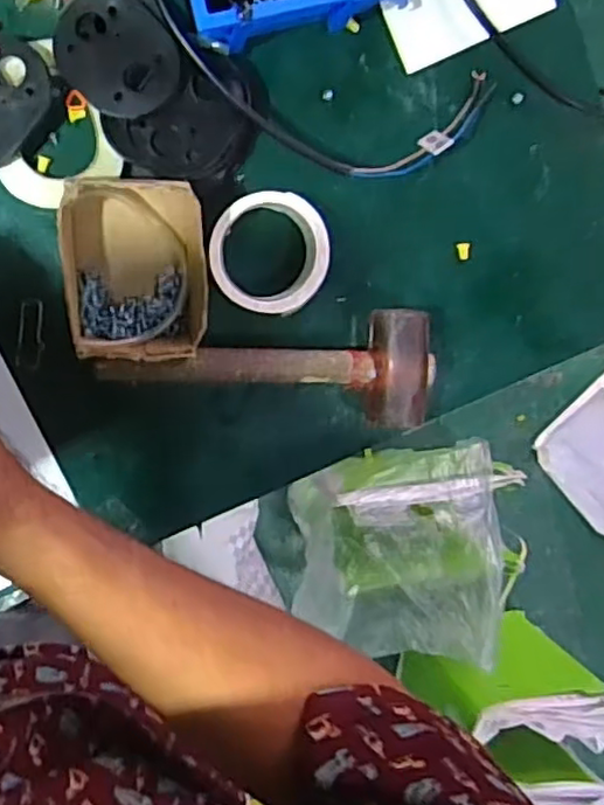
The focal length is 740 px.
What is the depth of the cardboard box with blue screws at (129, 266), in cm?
58.2
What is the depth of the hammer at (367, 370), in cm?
61.5
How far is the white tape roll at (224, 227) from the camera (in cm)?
61.0
